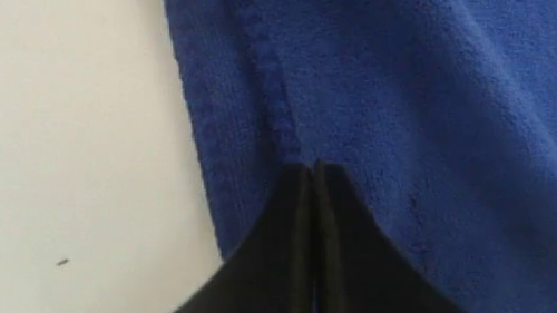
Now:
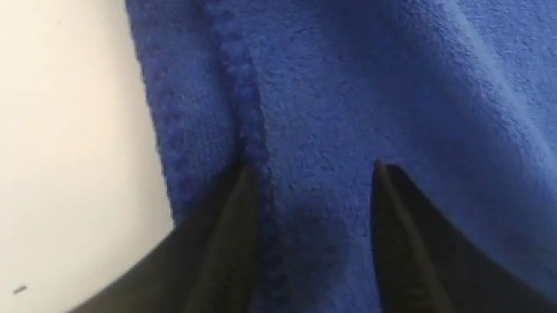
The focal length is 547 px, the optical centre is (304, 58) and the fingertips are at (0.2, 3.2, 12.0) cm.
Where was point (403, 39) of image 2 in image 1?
[416, 38]
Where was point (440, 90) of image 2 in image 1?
[451, 86]
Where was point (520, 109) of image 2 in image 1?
[527, 105]
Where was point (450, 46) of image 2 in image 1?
[459, 45]
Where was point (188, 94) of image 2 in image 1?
[221, 89]
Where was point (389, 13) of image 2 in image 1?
[403, 14]
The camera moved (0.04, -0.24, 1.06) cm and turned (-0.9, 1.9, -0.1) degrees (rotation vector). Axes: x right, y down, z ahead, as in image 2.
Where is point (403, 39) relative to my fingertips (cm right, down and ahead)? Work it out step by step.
Match in image 1: (416, 38)
Lens distortion: small
Corrected for the turn = (416, 38) rotated by (0.9, -1.9, 0.1) degrees = (397, 30)
Shift in y = 30 − 39 = -9 px, too small to triangulate
Depth by eye ≈ 11.7 cm
Right of the camera = (x − centre x) × depth ÷ focal length = (403 − 304) × 11.7 ÷ 547 = 2.1 cm
Down from the camera = (y − centre y) × depth ÷ focal length = (39 − 58) × 11.7 ÷ 547 = -0.4 cm
From the fingertips = (right, down, depth) − fingertips = (2.1, -0.4, 11.7) − (0.2, 3.2, 12.0) = (1.9, -3.6, -0.3) cm
Between the fingers? no
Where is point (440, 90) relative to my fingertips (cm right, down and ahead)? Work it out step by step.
Match in image 1: (451, 86)
Lens distortion: small
Corrected for the turn = (451, 86) rotated by (0.9, -1.9, 0.1) degrees = (432, 77)
Shift in y = 77 − 90 = -13 px
Pixels from centre = 77 − 58 = 19 px
Depth = (focal length × move down − pixels from centre × move ahead) ÷ shift = (547 × (-0.24) − 19 × 1.06) ÷ (-13) = (-131.28 − 20.14) ÷ (-13) = -151.42 ÷ (-13) = 11.6 cm
Right of the camera = (x − centre x) × depth ÷ focal length = (440 − 304) × 11.6 ÷ 547 = 2.9 cm
Down from the camera = (y − centre y) × depth ÷ focal length = (90 − 58) × 11.6 ÷ 547 = 0.7 cm
From the fingertips = (right, down, depth) − fingertips = (2.9, 0.7, 11.6) − (0.2, 3.2, 12.0) = (2.7, -2.5, -0.4) cm
Between the fingers? no
